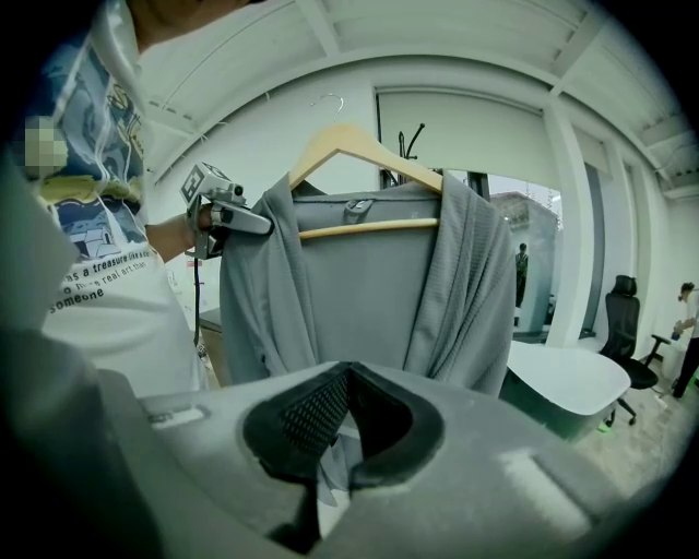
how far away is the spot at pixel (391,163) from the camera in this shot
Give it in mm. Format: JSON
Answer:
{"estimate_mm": 173}
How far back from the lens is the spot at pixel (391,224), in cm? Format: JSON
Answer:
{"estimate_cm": 18.5}
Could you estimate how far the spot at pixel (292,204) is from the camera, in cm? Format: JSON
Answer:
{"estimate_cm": 20.0}
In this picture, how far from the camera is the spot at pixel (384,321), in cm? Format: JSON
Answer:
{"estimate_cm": 19.9}
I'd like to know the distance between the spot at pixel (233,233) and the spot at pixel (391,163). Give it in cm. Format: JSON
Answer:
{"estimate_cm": 25.6}
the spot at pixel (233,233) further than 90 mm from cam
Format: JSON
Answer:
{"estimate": true}
